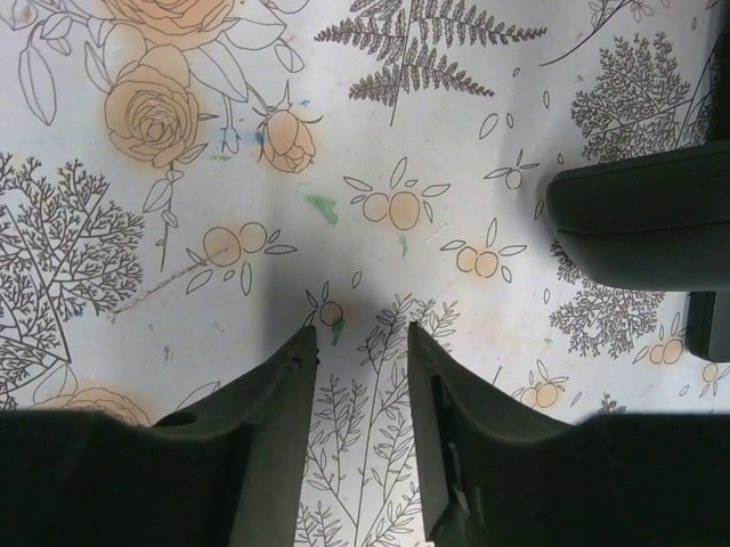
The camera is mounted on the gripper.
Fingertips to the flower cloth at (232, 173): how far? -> 6.6 cm
